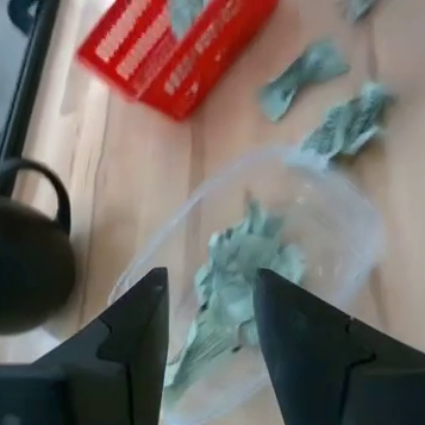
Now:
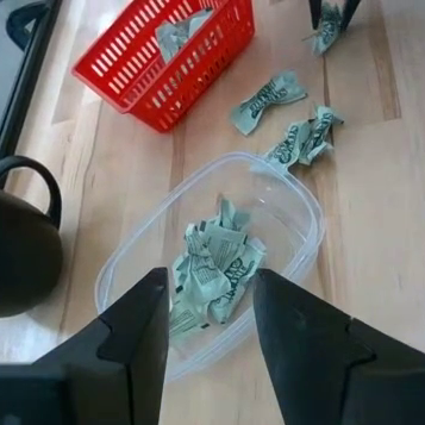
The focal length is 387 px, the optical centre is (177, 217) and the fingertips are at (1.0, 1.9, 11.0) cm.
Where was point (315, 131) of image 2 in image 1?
[361, 114]
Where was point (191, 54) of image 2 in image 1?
[206, 28]
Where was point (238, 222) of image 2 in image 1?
[271, 227]
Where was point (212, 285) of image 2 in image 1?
[242, 304]
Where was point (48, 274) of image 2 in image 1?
[59, 285]
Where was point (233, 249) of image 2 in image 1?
[266, 260]
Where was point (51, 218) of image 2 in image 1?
[60, 224]
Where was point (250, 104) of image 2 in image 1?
[279, 83]
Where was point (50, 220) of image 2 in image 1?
[59, 227]
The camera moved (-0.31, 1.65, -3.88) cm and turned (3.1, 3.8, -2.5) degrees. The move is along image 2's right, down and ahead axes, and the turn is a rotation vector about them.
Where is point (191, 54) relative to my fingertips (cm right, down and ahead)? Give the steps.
Match in image 1: (206, 28)
Lens distortion: small
With the camera's turn undone = (206, 28) rotated by (-3.1, -3.8, 2.5) degrees = (187, 55)
Parallax in x = 187 − 191 = -4 px, too small to triangulate
Depth by eye ≈ 30.8 cm
Right of the camera = (x − centre x) × depth ÷ focal length = (191 − 177) × 30.8 ÷ 387 = 1.1 cm
Down from the camera = (y − centre y) × depth ÷ focal length = (54 − 217) × 30.8 ÷ 387 = -13.0 cm
Offset = (right, down, depth) − fingertips = (1.1, -13.0, 30.8) − (1.0, 1.9, 11.0) = (0.1, -14.9, 19.8) cm
Would the fingertips close on that exact spot? no
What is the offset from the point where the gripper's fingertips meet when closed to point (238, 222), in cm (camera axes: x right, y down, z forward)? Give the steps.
Match in image 1: (271, 227)
Lens distortion: small
With the camera's turn undone = (271, 227) rotated by (-3.1, -3.8, 2.5) degrees = (243, 251)
Parallax in y = 251 − 222 = 29 px
Pixels from centre = 251 − 217 = 34 px
Depth = (focal length × move down − pixels from centre × move ahead) ÷ parallax = (387 × 1.65 − 34 × (-3.88)) ÷ 29 = (638.55 − (-131.92)) ÷ 29 = 770.47 ÷ 29 = 26.6 cm
Right of the camera = (x − centre x) × depth ÷ focal length = (238 − 177) × 26.6 ÷ 387 = 4.2 cm
Down from the camera = (y − centre y) × depth ÷ focal length = (222 − 217) × 26.6 ÷ 387 = 0.3 cm
Offset = (right, down, depth) − fingertips = (4.2, 0.3, 26.6) − (1.0, 1.9, 11.0) = (3.2, -1.6, 15.6) cm
Would the fingertips close on that exact spot? no
